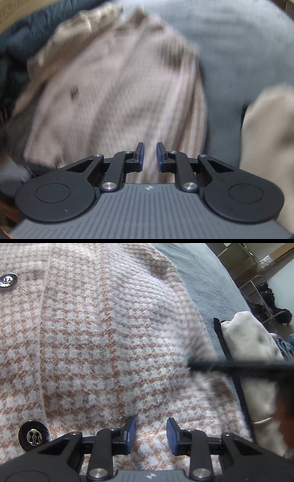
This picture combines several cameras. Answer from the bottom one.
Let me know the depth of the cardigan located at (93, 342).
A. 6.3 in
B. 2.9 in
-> A.
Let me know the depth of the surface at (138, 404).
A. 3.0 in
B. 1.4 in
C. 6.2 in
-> C.
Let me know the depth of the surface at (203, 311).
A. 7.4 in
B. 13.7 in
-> B.
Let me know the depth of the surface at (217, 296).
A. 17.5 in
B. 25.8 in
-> A.
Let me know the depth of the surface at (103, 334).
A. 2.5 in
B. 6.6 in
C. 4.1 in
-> B.
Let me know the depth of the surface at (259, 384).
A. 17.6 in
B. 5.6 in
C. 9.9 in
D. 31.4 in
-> C.
